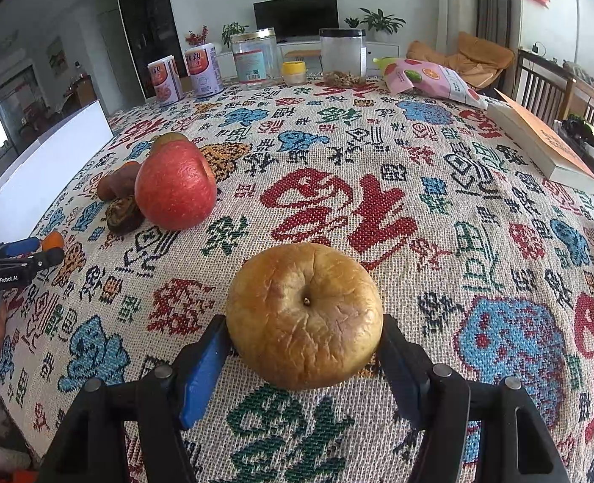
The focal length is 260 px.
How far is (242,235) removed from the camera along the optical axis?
0.611ft

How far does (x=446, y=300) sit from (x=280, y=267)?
0.10 meters

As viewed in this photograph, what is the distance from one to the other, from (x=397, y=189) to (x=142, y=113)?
2.082ft

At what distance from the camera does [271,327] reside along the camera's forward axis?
0.09m

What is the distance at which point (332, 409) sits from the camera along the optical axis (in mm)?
104

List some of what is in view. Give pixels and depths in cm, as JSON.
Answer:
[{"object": "jars", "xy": [342, 56], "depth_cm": 37.5}, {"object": "red apple", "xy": [175, 191], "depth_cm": 15.8}, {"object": "dark shrivelled fruit", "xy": [124, 215], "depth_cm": 19.6}, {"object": "wrinkled yellow apple", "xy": [304, 315], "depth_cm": 9.0}, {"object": "sweet potato", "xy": [118, 181], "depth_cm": 21.8}, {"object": "patterned cloth", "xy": [382, 198], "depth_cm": 19.9}]

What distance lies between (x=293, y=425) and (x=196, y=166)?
0.17m

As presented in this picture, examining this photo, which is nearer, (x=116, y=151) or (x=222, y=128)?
(x=222, y=128)

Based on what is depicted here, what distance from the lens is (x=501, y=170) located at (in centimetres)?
21.9

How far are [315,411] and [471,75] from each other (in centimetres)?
188.8

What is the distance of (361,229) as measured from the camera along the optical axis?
0.590 feet

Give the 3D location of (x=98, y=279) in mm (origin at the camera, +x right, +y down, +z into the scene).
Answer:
(-172, 31, 175)

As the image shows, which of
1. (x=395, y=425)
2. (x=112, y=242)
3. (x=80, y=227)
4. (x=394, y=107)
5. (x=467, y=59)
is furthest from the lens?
(x=467, y=59)

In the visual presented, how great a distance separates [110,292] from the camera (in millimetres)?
164

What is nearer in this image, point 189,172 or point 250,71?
point 189,172

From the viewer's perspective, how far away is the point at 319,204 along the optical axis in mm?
200

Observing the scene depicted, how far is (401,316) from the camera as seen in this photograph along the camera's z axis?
0.13 meters

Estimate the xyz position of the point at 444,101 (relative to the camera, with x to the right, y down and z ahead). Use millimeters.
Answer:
(262, -254, 363)
